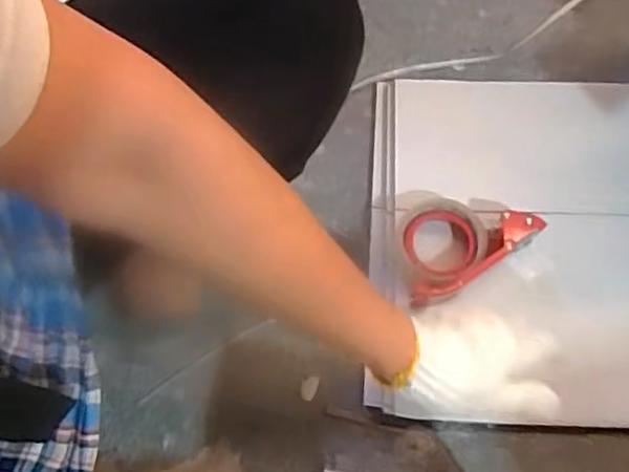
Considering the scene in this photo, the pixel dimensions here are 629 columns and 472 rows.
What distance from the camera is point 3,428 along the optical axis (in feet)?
1.208

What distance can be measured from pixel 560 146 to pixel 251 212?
521 mm

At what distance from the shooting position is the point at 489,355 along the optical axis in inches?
17.47

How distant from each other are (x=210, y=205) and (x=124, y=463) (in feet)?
1.544

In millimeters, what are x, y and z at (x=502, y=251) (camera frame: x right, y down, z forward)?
(182, 15, 643)

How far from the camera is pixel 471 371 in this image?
436 mm

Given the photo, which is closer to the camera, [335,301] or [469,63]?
[335,301]

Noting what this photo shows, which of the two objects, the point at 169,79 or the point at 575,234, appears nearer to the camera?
the point at 169,79

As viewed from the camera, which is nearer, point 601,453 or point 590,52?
point 601,453

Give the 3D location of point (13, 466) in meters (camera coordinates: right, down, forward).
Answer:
(-0.179, 0.137, 0.396)

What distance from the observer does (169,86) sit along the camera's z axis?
30.3 centimetres

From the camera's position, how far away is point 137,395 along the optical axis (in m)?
0.687

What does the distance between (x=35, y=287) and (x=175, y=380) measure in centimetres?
32.4

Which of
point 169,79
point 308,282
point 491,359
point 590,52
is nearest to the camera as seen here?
point 169,79

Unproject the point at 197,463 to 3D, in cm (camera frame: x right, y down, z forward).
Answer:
(-12.1, 23.5, 68.9)

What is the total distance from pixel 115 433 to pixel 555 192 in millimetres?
532

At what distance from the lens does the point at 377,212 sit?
0.750 m

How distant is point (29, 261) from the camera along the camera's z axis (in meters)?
0.384

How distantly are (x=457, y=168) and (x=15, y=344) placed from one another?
49.7 centimetres

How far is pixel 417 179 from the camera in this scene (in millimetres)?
727

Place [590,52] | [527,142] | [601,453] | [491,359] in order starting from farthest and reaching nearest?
1. [590,52]
2. [527,142]
3. [601,453]
4. [491,359]

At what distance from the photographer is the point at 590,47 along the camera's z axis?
82.2 cm

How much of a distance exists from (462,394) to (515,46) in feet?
1.779
